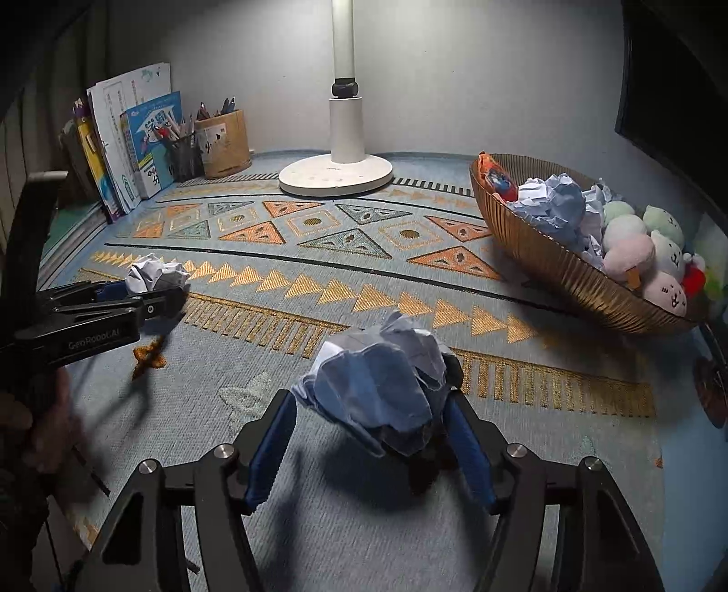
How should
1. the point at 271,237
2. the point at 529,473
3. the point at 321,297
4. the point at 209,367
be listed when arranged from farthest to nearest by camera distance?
1. the point at 271,237
2. the point at 321,297
3. the point at 209,367
4. the point at 529,473

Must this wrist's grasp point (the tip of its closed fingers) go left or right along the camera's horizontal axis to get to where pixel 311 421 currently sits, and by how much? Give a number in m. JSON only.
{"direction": "left", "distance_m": 0.030}

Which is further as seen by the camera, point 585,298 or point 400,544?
point 585,298

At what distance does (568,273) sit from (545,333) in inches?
2.37

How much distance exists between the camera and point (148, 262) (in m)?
0.17

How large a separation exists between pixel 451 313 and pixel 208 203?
36.9 cm

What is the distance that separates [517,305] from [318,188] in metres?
0.25

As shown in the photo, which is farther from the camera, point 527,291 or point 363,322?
point 527,291

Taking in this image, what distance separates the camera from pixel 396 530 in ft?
0.34

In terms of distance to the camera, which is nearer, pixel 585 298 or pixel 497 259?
pixel 585 298

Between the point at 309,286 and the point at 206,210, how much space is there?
0.808ft

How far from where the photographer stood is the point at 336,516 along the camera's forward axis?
0.11 meters

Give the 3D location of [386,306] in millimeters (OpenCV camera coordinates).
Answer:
(13, -11, 194)

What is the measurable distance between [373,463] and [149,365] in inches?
6.72

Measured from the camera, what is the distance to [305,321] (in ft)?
0.61

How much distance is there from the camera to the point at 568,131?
27.4 cm

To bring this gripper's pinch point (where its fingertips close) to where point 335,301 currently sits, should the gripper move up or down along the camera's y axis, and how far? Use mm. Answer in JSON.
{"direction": "up", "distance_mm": 51}

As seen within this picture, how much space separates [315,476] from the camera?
0.12m

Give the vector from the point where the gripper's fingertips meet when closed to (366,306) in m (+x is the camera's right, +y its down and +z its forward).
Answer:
(-0.002, -0.047, 0.065)

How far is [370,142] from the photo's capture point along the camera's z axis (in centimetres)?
40.0

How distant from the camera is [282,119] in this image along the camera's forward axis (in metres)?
0.40

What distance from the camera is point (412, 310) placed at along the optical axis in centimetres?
19.2

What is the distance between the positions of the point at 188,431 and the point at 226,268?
0.15 meters

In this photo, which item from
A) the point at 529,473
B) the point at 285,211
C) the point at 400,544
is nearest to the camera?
the point at 529,473

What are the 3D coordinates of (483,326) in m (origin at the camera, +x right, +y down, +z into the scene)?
(0.080, 0.003, 0.181)

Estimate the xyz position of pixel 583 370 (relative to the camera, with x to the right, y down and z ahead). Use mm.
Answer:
(152, 35, 153)

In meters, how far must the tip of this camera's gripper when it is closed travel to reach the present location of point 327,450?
0.04
